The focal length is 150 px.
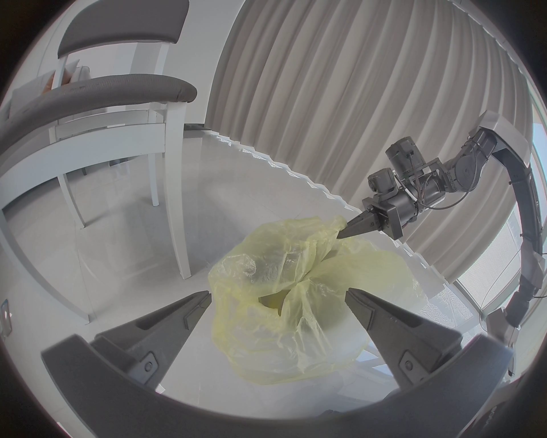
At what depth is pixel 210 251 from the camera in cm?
47.5

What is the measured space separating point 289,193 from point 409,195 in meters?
0.862

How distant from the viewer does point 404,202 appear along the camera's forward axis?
18.2 centimetres

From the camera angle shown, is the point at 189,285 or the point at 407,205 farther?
the point at 189,285

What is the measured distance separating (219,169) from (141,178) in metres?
0.503

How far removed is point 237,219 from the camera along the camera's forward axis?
2.122 feet

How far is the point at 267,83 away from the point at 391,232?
66.17 inches

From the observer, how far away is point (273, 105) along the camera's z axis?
120.5 centimetres

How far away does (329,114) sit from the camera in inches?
41.02

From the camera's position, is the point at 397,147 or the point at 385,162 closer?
the point at 397,147

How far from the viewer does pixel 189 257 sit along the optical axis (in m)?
0.429

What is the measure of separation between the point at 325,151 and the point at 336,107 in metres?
0.401

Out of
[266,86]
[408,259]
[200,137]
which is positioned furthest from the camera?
[200,137]

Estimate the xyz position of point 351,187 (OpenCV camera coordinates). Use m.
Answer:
(0.658, -0.274, 1.160)

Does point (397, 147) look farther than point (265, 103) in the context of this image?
No

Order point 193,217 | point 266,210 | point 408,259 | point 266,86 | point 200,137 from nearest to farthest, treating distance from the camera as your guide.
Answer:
point 193,217, point 266,210, point 408,259, point 266,86, point 200,137

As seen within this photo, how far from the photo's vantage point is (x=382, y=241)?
970mm

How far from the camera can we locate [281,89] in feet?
3.641

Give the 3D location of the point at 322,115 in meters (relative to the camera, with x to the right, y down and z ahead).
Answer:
(0.401, -0.865, 1.051)

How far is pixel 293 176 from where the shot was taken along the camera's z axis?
1.342m

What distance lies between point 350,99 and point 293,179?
32.56 inches

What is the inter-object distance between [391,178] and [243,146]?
1.656 metres

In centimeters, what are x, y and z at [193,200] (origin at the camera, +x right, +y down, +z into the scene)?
(-37.7, -8.9, 63.8)
